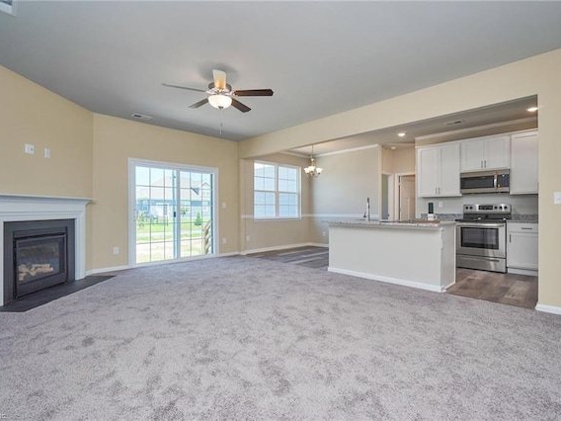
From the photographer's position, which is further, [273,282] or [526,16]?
[273,282]

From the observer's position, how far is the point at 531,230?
4.69 metres

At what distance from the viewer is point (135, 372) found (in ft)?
6.52

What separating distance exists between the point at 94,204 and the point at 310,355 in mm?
4644

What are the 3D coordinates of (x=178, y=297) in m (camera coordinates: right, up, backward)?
(-1.24, -1.07, -3.64)

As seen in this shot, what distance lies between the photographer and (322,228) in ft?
28.6

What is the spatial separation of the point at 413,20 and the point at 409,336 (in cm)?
270

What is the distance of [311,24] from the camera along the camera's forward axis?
2585 mm

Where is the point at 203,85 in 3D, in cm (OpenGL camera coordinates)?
(-99, 162, -385)

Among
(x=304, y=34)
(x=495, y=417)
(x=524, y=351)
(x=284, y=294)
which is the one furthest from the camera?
(x=284, y=294)

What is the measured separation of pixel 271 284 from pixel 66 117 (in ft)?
12.8

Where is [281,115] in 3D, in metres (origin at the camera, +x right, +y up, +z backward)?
(0.03, 1.63, -5.04)

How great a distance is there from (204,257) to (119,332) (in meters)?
3.89

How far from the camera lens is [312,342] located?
2.38m

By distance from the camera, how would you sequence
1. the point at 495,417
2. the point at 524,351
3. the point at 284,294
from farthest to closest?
the point at 284,294
the point at 524,351
the point at 495,417

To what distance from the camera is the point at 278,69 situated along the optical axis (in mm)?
3426

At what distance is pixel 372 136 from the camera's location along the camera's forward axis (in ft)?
21.3

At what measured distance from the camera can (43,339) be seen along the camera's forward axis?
2.52 m

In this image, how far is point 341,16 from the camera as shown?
248 cm

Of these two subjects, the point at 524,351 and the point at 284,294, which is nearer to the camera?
the point at 524,351

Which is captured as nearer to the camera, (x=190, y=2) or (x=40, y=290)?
(x=190, y=2)

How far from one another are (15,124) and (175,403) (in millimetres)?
3902

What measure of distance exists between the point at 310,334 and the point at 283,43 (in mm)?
2728
